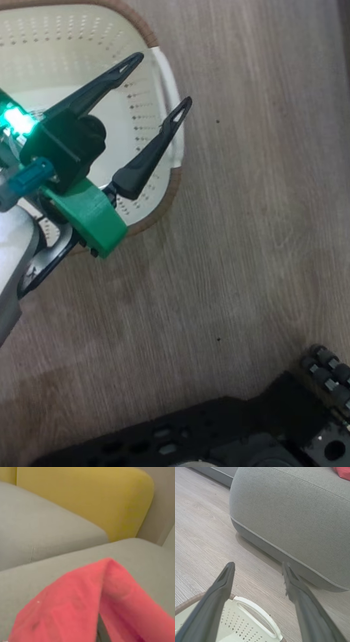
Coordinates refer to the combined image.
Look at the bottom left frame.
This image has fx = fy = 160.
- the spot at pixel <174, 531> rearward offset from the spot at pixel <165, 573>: 64 cm
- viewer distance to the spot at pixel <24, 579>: 37 cm
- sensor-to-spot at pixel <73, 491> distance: 114 cm
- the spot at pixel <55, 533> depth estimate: 68 cm
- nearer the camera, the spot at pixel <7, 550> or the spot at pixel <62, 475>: The spot at pixel <7, 550>
